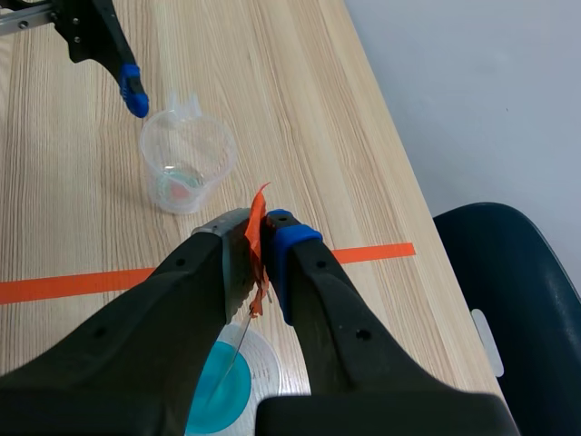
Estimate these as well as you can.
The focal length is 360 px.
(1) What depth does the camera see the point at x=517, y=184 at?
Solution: 98.7 cm, roughly.
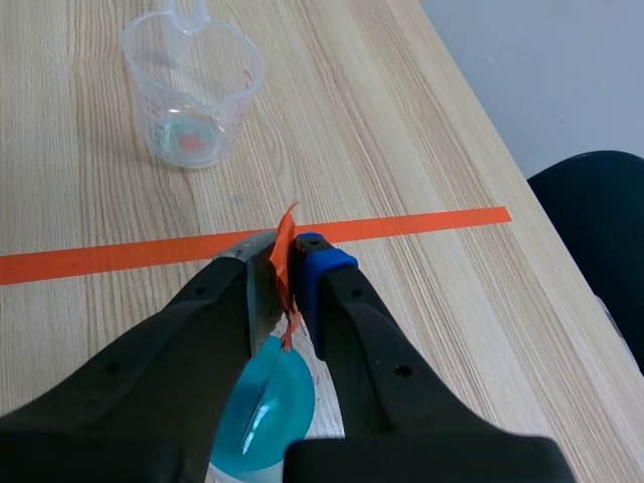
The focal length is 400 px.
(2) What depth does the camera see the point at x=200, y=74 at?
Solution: 38.3 cm, roughly.
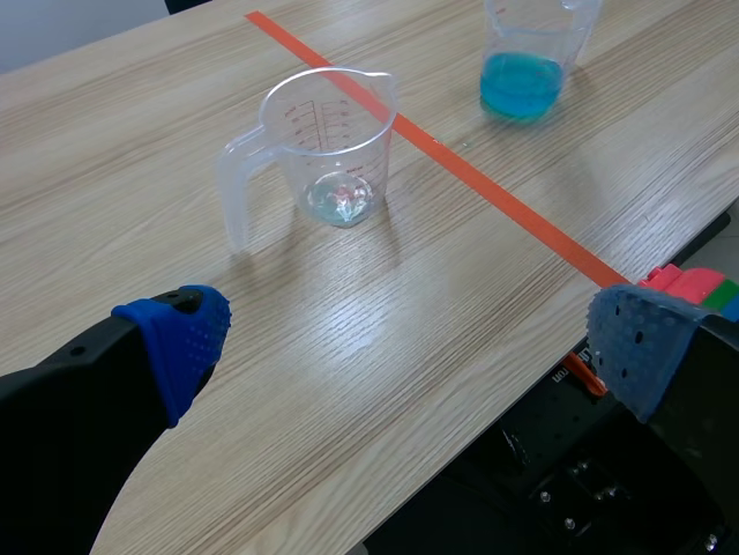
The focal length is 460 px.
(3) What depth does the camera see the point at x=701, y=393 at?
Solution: 7.8 cm, roughly.
